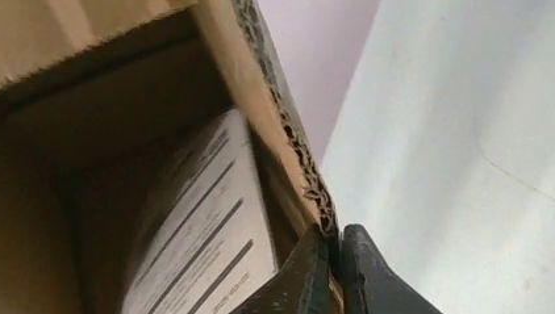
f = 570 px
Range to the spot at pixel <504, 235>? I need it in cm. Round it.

29 centimeters or so.

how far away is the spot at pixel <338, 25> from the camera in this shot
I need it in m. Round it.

I'd estimate 0.60 meters.

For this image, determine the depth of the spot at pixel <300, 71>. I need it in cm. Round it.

It's about 62 centimeters away.

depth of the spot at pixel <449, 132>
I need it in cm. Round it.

Roughly 37 centimeters.

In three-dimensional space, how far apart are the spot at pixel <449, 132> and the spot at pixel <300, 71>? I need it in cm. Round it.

My estimate is 28 centimeters.

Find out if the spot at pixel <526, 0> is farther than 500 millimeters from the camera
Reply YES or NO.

NO

